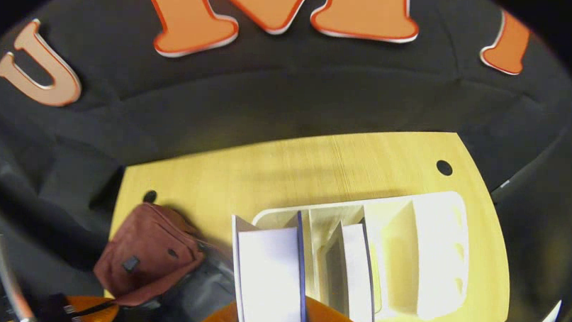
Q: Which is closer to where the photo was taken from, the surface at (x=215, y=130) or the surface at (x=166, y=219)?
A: Should be the surface at (x=166, y=219).
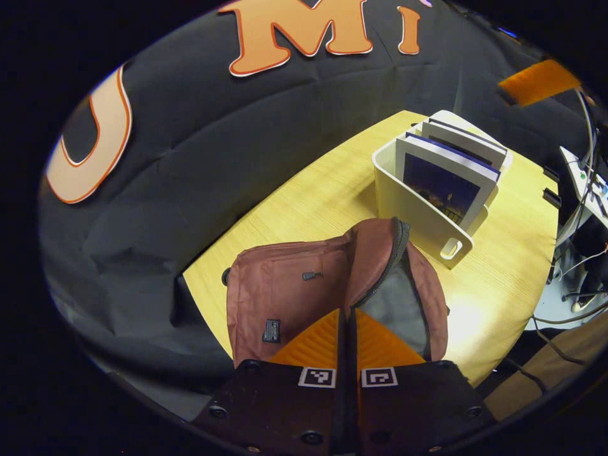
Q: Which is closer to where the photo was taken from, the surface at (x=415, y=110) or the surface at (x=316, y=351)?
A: Should be the surface at (x=316, y=351).
